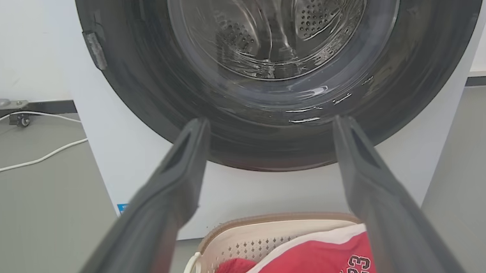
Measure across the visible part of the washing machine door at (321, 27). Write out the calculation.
True size ≈ 48.3 cm
Endpoints: (82, 27), (472, 27)
Size in pixels = 472 − 82 = 390 px
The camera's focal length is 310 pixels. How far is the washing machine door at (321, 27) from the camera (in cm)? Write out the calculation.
Distance = focal length × true size / size in pixels = 310 × 48.3 / 390 = 38.4 cm
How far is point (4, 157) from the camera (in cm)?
89.1
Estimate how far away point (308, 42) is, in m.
0.477
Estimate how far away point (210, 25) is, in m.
0.443
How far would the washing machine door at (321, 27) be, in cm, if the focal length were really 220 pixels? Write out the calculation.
Distance = focal length × true size / size in pixels = 220 × 48.3 / 390 = 27.2 cm
